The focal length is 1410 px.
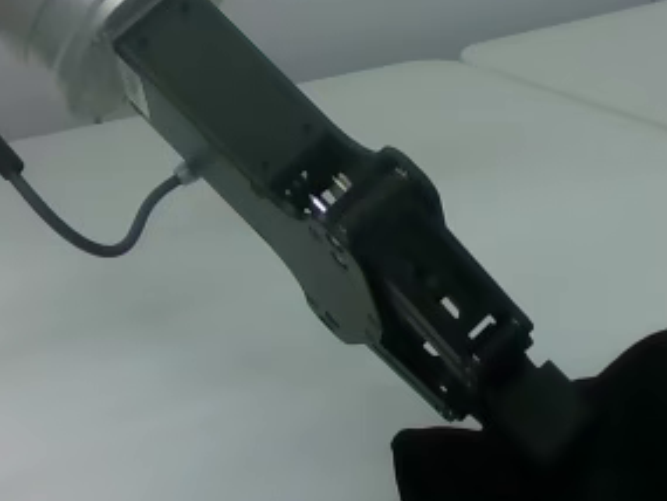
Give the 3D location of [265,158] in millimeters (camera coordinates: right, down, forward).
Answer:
(-16, -22, 339)

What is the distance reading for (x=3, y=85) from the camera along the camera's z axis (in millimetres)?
836

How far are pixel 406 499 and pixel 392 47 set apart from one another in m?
0.574

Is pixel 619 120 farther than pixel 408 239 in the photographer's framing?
Yes

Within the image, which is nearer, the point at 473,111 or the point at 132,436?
the point at 132,436

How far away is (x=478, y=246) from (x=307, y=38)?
0.359 metres

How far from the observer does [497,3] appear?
95.3cm

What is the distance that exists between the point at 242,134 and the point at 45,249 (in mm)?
305

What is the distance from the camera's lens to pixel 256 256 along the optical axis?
0.595 m

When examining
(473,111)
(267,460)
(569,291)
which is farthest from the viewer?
(473,111)

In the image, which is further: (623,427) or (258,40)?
(258,40)

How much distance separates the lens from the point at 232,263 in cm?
59.0

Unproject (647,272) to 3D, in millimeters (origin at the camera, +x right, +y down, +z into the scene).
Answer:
(120, 9, 539)

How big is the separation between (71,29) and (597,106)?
456 mm

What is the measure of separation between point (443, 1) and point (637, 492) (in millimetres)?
614

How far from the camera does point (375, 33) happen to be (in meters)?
0.923

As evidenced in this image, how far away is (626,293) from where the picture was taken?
1.713 ft

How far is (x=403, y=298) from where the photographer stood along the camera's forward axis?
0.337 meters

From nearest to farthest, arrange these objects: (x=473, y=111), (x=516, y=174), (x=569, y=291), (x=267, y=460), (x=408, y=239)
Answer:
(x=408, y=239)
(x=267, y=460)
(x=569, y=291)
(x=516, y=174)
(x=473, y=111)

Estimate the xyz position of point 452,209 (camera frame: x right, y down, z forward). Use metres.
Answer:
(0.053, -0.018, 0.627)

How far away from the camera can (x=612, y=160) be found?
26.34 inches

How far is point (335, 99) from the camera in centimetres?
82.0

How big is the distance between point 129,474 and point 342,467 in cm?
6.5
